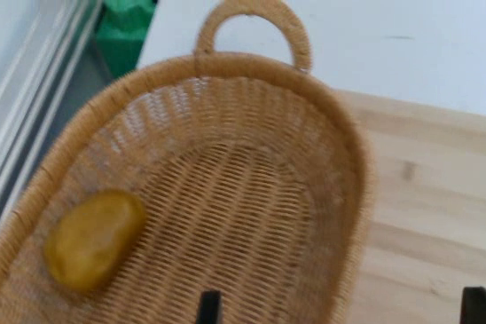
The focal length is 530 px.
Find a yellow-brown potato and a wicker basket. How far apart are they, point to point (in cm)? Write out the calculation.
Yellow-brown potato: at (93, 237), depth ~ 42.0 cm
Wicker basket: at (245, 160), depth ~ 50.0 cm
Difference in the image plane ~ 13.8 cm
Depth difference = 50.0 - 42.0 = 8.0 cm
Total distance = sqrt(difference in the image plane**2 + depth difference**2) = sqrt(13.8**2 + 8.0**2) = 16.0 cm
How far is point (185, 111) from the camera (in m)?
0.512
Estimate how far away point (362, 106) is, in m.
0.522
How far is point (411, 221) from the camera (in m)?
0.449
